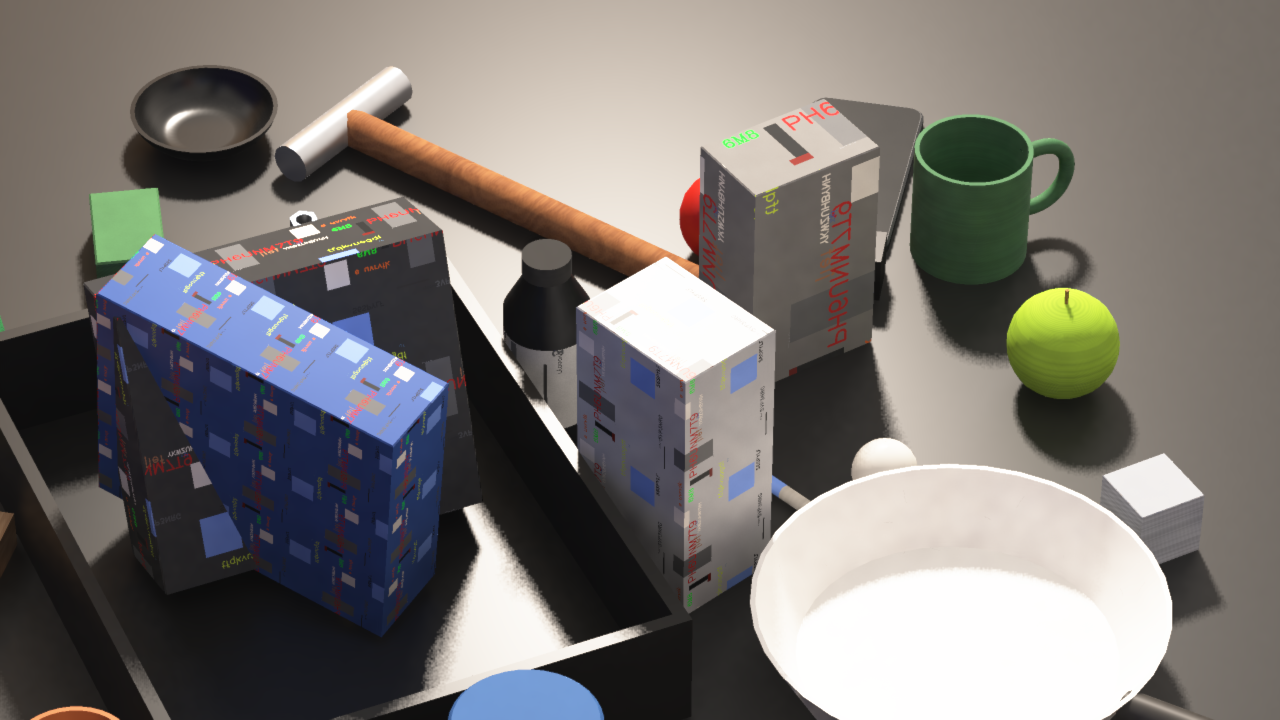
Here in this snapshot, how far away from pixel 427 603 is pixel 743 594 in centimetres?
18.5

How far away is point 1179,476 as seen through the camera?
2639mm

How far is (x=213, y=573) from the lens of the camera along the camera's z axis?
102.24 inches

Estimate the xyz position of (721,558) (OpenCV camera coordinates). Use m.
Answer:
(0.047, 0.115, 2.604)

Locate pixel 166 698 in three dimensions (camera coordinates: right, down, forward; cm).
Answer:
(-26.9, 19.2, 255.0)

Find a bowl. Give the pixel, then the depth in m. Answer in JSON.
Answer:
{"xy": [204, 112], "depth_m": 2.981}

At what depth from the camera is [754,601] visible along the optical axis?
8.372 ft

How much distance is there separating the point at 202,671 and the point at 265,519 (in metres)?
0.094

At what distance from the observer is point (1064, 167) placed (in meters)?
2.866

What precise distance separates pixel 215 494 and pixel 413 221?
0.639ft

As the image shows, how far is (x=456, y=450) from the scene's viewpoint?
2.634 meters

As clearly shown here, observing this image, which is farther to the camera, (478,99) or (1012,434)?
(478,99)

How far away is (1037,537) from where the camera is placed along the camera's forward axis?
103.78 inches

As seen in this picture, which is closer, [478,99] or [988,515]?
[988,515]

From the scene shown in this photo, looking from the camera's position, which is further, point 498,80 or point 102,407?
point 498,80

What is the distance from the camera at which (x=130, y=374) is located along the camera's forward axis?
2534 mm

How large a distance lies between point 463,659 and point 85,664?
217mm

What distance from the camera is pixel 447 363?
2612mm
